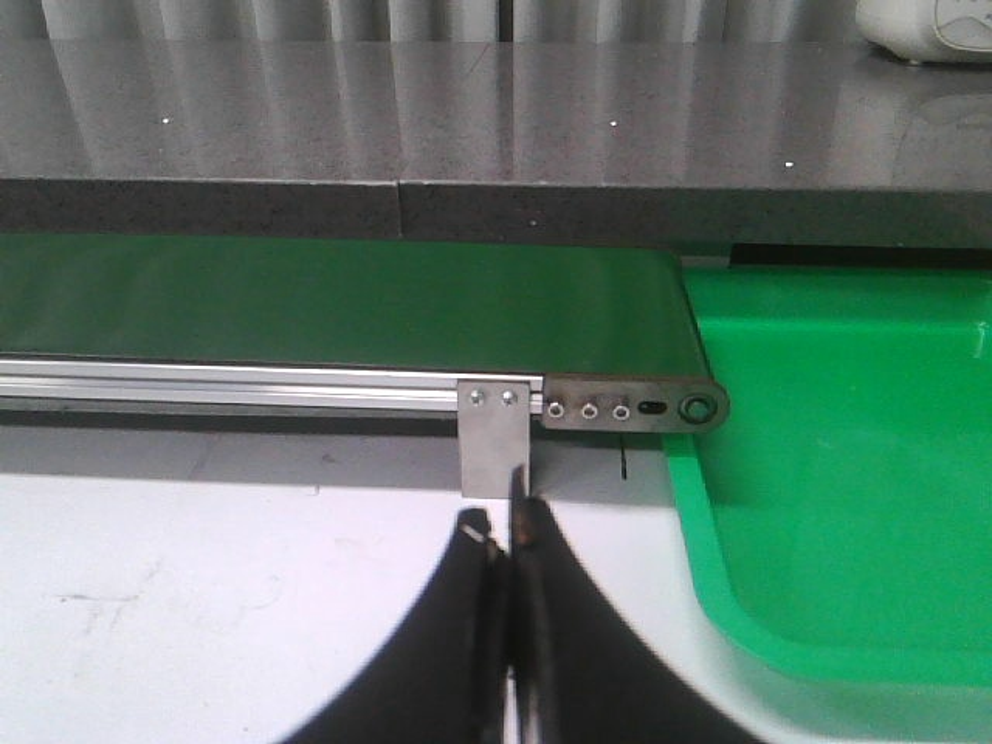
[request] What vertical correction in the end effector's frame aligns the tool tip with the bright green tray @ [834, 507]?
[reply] 4.9 in down
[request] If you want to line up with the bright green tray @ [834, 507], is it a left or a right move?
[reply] right
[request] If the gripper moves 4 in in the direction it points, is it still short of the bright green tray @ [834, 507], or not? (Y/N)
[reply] Y
